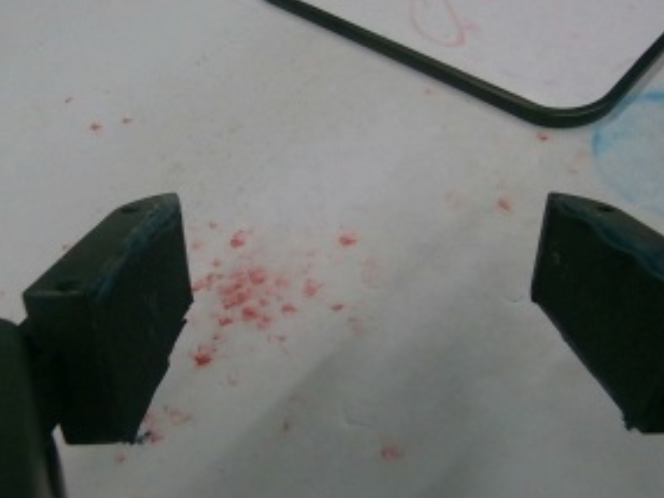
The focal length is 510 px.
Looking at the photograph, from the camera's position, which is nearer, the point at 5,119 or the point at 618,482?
the point at 618,482

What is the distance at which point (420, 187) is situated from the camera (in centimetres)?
15.2

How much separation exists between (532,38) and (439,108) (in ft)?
0.144

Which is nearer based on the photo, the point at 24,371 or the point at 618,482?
the point at 24,371

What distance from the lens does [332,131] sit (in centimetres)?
16.9

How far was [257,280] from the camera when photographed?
142 mm

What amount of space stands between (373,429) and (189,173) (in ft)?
0.336

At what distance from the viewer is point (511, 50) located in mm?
174

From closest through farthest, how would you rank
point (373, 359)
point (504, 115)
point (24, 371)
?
1. point (24, 371)
2. point (373, 359)
3. point (504, 115)

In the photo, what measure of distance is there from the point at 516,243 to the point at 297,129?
0.082 meters

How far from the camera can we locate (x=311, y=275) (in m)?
0.140

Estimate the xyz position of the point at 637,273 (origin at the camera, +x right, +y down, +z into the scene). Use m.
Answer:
(0.049, 0.004, 0.080)

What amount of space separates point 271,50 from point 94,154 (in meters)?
0.077

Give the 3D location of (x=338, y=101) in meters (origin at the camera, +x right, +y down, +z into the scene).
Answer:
(0.002, -0.051, 0.177)

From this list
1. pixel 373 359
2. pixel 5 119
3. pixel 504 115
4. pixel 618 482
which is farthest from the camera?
pixel 5 119

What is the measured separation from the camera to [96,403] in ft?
0.250

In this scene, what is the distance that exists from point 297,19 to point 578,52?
10.7 cm

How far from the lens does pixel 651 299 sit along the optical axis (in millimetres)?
77

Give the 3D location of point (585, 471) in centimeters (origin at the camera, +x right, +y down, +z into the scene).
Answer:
(5.4, 4.7, 10.5)

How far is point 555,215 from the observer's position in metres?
0.102

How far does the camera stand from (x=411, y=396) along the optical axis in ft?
0.389

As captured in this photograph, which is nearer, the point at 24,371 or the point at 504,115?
the point at 24,371

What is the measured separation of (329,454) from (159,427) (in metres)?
0.043
